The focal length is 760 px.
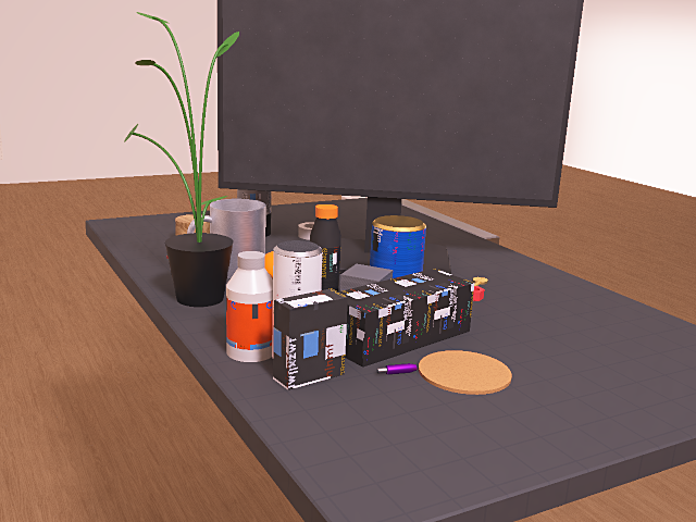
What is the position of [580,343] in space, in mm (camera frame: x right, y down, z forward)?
(287, 102, 945)

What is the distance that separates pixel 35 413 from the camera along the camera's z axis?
2183 millimetres

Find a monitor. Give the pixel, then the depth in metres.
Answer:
[397,102], 1.154 metres

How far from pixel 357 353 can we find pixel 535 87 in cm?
53.1

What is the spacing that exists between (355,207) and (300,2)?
0.542 metres

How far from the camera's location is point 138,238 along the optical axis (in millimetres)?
1293

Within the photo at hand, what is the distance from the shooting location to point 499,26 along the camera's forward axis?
43.76 inches

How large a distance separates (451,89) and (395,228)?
0.270m

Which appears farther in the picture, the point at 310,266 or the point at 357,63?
the point at 357,63

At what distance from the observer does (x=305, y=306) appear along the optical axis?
77.1 centimetres

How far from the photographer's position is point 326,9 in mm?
1121

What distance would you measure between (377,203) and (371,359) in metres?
0.412

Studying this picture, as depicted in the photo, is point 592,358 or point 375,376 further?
point 592,358

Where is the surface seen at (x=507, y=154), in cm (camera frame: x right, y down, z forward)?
(24.3, -16.2, 116.6)

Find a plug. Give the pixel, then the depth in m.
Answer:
[397,369], 0.831 m

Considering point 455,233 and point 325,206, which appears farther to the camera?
point 455,233

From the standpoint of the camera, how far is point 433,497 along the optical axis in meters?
0.621

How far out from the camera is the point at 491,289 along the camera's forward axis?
44.14 inches

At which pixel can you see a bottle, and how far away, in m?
(328, 243), 1.019 m

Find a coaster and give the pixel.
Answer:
(464,372)

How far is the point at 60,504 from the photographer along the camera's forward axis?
179.0 centimetres
